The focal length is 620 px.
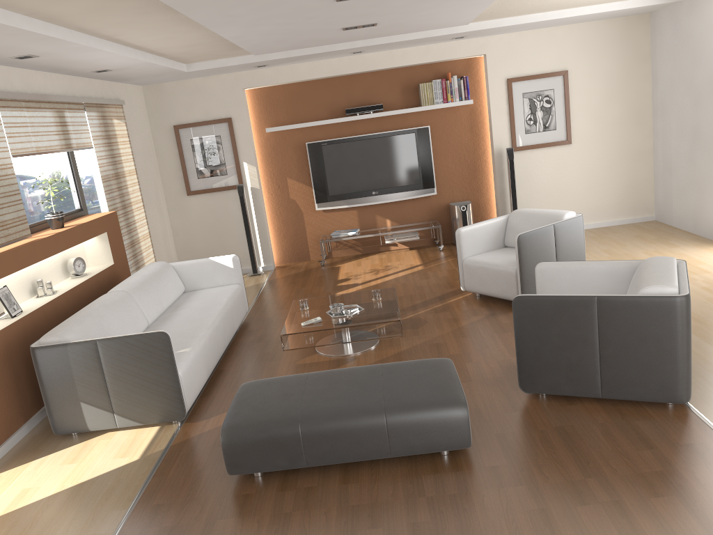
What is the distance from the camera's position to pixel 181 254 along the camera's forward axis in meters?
8.11

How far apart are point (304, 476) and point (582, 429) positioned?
1499 millimetres

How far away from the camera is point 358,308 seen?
16.1 feet

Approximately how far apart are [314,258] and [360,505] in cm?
561

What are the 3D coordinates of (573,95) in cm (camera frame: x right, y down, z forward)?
(266, -211, 758)

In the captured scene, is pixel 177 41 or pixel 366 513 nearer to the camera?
pixel 366 513

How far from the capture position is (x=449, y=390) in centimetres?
321

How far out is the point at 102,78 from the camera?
632 cm

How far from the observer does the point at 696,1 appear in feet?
20.8

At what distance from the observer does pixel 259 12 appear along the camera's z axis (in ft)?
13.1

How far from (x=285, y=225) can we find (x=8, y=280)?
159 inches

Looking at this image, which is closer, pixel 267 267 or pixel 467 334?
pixel 467 334

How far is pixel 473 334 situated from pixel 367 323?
3.00 ft

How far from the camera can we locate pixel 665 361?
329cm

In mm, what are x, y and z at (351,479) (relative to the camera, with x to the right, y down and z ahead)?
(-27, 1078, 3138)

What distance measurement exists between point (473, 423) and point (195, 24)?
3409mm

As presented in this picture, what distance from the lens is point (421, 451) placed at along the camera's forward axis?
315 centimetres

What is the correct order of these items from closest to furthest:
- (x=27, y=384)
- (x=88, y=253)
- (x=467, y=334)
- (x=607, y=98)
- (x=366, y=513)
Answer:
1. (x=366, y=513)
2. (x=27, y=384)
3. (x=467, y=334)
4. (x=88, y=253)
5. (x=607, y=98)

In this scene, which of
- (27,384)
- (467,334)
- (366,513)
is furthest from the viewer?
(467,334)

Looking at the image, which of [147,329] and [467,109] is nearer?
[147,329]

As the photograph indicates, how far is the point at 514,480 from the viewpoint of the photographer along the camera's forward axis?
2.95m

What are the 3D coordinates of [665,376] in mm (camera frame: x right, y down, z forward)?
(1656, 584, 3311)

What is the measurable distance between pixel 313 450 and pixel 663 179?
6.26 meters
